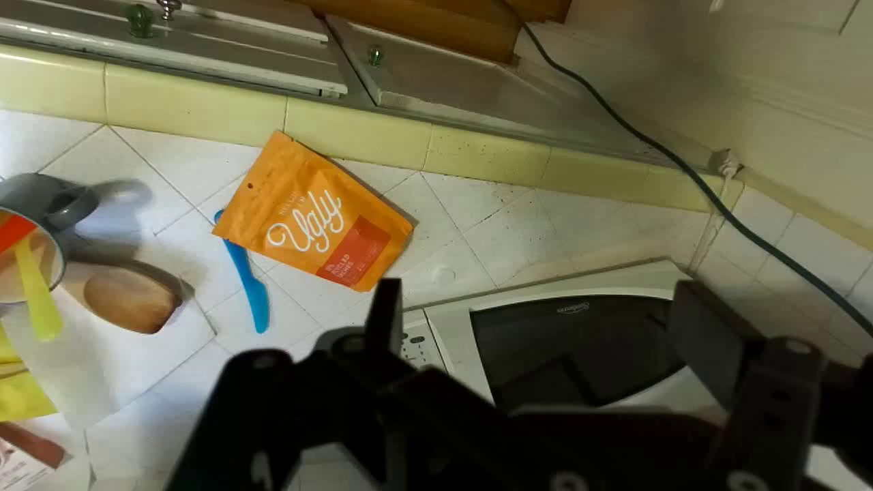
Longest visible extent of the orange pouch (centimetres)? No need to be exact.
about 19 cm
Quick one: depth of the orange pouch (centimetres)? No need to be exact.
about 52 cm
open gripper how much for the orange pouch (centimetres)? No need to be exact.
about 12 cm
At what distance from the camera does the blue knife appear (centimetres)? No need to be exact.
about 59 cm
